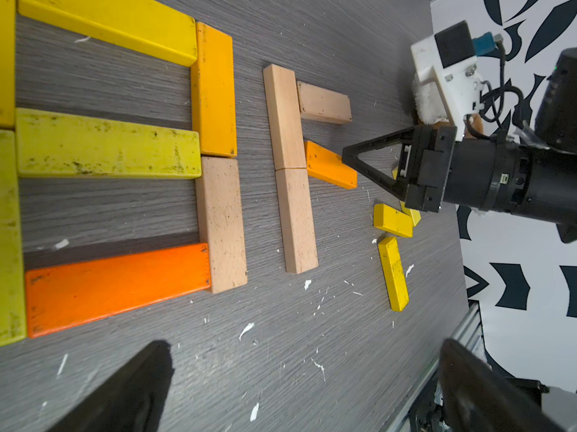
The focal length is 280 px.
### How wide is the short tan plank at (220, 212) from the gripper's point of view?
Around 32 mm

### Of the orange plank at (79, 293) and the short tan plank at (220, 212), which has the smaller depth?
The orange plank

